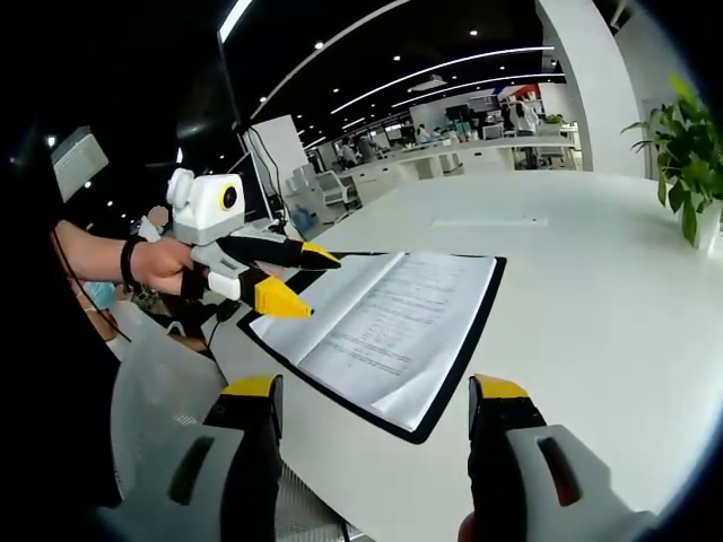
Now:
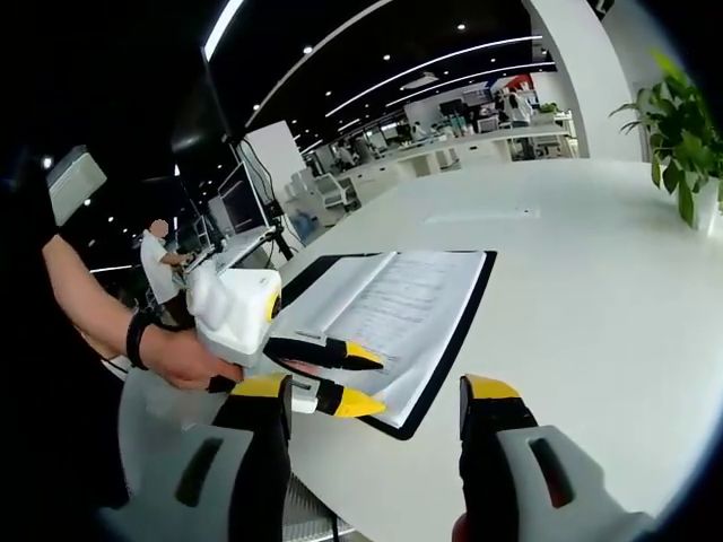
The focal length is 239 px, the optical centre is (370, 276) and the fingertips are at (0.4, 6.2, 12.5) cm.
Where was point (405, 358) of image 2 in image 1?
[417, 359]
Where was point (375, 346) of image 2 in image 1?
[385, 345]
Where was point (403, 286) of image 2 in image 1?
[414, 287]
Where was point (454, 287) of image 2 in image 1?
[466, 291]
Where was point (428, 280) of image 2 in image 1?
[439, 283]
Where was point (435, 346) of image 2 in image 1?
[448, 348]
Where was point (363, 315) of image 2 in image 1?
[372, 314]
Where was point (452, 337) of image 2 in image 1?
[465, 340]
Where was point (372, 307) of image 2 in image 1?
[381, 307]
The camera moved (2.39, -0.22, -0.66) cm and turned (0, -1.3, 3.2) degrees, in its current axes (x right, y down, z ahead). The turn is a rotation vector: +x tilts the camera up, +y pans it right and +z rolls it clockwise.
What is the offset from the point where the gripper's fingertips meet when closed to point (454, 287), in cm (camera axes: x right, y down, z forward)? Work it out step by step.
Same point in image 1: (466, 291)
Lens distortion: too large to triangulate
Depth by eye ~ 32.3 cm
Right of the camera ~ 11.8 cm
Down from the camera ~ 1.6 cm
Offset = (right, down, depth) - fingertips = (11.8, 1.6, 32.3) - (0.4, 6.2, 12.5) = (11.4, -4.6, 19.8) cm
Between the fingers? no
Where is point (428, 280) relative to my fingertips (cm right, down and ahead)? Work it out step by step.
Same point in image 1: (439, 283)
Lens distortion: too large to triangulate
Depth by eye ~ 35.9 cm
Right of the camera ~ 8.9 cm
Down from the camera ~ 0.6 cm
Offset = (right, down, depth) - fingertips = (8.9, 0.6, 35.9) - (0.4, 6.2, 12.5) = (8.5, -5.6, 23.4) cm
Between the fingers? no
